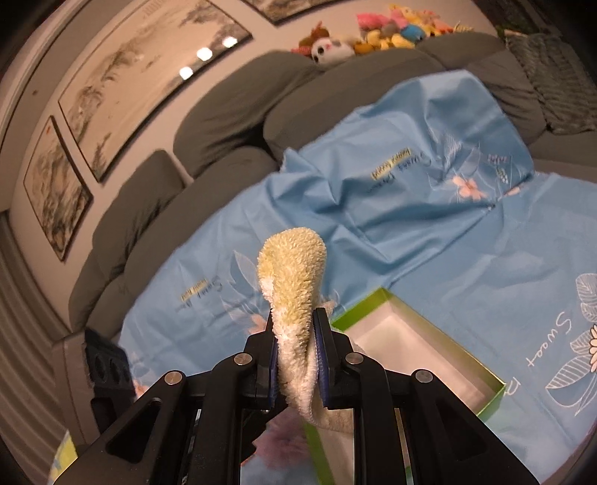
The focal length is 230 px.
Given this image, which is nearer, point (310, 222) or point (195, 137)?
point (310, 222)

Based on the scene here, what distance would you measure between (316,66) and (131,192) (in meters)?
0.828

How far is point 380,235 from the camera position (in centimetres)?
47.2

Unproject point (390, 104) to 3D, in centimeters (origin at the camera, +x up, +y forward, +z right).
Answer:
(37.0, 44.1, 23.1)

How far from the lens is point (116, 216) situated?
730 millimetres

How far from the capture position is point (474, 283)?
0.301m

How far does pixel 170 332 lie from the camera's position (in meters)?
0.544

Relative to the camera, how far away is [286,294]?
112mm

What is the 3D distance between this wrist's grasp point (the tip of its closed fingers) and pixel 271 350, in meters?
0.040

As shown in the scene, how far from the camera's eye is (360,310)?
0.379m

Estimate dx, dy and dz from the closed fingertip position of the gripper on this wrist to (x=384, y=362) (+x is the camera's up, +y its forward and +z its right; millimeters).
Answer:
(-133, 190, 139)

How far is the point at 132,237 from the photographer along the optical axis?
717 millimetres

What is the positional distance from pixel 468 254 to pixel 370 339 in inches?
10.00

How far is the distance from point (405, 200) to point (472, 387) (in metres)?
0.346

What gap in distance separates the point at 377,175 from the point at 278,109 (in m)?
0.407

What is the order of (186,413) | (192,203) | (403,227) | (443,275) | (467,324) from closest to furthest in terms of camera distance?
(186,413) < (467,324) < (443,275) < (403,227) < (192,203)

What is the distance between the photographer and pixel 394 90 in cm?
41.1

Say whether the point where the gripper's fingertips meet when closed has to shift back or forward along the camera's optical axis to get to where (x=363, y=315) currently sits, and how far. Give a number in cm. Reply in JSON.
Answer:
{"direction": "forward", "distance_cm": 25.3}

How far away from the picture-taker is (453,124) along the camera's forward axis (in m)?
0.352

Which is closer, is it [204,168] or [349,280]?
[349,280]

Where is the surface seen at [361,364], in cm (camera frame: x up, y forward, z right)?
(-4.0, 7.6, 2.4)

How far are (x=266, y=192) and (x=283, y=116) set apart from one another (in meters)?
0.292

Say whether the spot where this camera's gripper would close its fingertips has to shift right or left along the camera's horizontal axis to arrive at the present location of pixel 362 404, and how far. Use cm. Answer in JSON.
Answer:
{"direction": "right", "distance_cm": 1.9}

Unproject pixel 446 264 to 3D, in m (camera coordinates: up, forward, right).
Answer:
(-0.018, 0.388, 0.299)

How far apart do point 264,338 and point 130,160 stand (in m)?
1.108

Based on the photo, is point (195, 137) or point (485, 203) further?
point (195, 137)

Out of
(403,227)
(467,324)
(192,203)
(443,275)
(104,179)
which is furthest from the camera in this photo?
(104,179)
